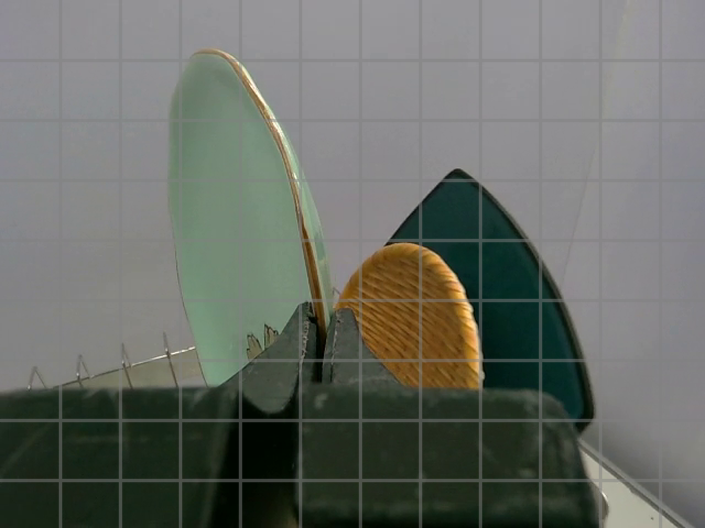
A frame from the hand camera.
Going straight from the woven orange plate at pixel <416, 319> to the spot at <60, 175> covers 0.30 metres.
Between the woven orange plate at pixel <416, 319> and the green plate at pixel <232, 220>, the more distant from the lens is the woven orange plate.
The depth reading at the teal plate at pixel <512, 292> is 0.24 metres.
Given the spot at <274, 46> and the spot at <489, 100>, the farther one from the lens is the spot at <489, 100>.
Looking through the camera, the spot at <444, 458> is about 0.03 metres away.
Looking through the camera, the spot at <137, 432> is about 0.03 metres away.
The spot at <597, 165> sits 0.60 metres from the camera.
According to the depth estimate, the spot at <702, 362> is 0.54 metres from the camera.
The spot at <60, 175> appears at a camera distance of 0.34 metres.
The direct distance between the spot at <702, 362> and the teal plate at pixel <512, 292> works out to 0.48 metres.
